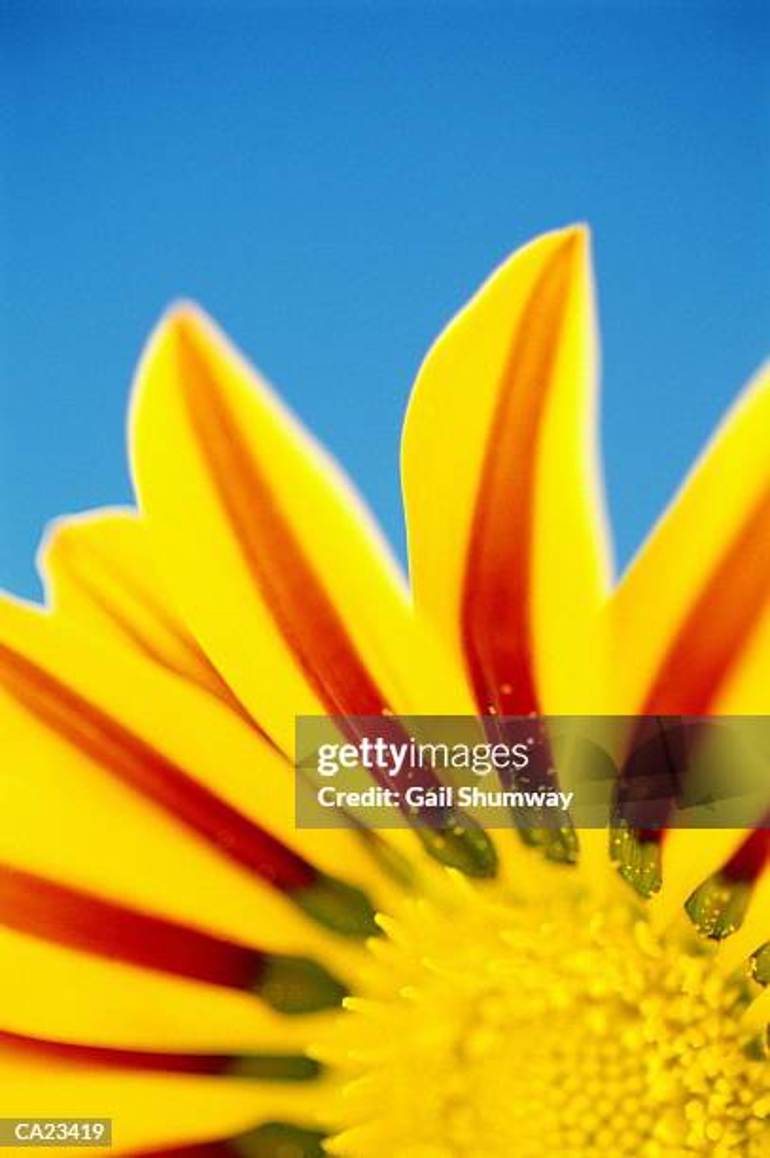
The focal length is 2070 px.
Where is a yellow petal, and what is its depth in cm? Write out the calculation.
Position in the image: (513, 483)
Opposite edges: (509, 710), (517, 252)
Span in the image = sqrt((517 - 509)**2 + (710 - 252)**2) = 458 px
True span ~ 2.4 cm
Depth = focal length * true span / span in the image = 2070 * 2.4 / 458 = 10.8 cm
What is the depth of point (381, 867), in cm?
10.9
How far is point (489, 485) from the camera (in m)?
0.108
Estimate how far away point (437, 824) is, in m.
0.109
